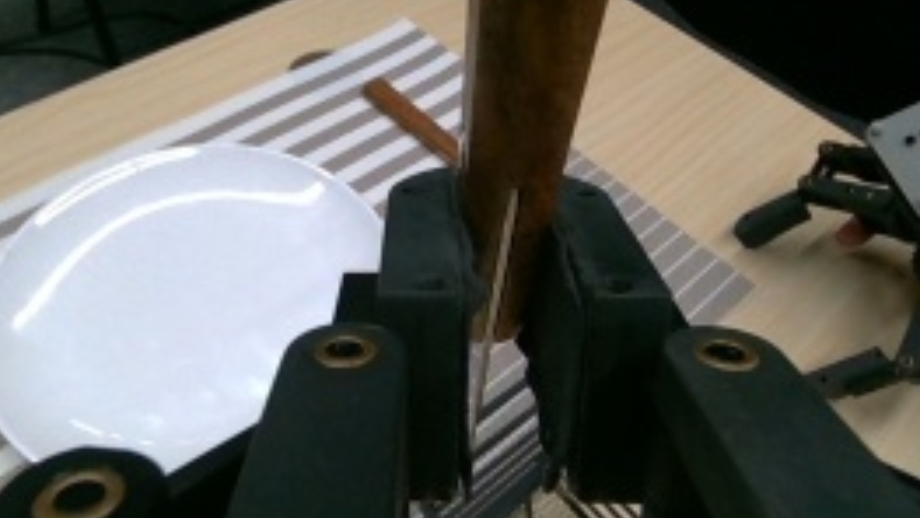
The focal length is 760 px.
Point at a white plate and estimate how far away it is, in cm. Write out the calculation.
Pixel: (166, 278)
Endpoints: (33, 457), (274, 152)
Apparent size = √((274 - 33)² + (457 - 152)²) = 389 px
Actual size ≈ 19.1 cm
Distance = focal length × actual size / apparent size = 760 × 19.1 / 389 = 37.3 cm
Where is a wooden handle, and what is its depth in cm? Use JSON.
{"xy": [526, 78], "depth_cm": 7.1}
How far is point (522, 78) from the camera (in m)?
0.07
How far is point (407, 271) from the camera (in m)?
0.08
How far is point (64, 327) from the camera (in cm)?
36.0
